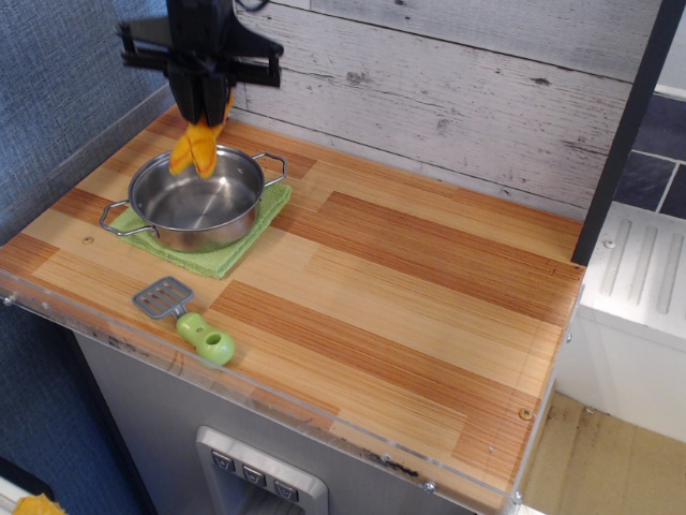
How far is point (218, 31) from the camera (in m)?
0.382
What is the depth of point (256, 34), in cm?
40.7
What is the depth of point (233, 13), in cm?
41.5
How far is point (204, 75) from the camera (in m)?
0.419
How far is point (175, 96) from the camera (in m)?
0.424
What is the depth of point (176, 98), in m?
0.426
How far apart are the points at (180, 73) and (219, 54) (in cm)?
3.0
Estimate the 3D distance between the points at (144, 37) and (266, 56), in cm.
7.5
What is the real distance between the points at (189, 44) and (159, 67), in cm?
3.7
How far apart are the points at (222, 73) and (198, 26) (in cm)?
3.6
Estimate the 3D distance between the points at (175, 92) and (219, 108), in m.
0.029
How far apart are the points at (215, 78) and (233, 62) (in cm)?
1.5
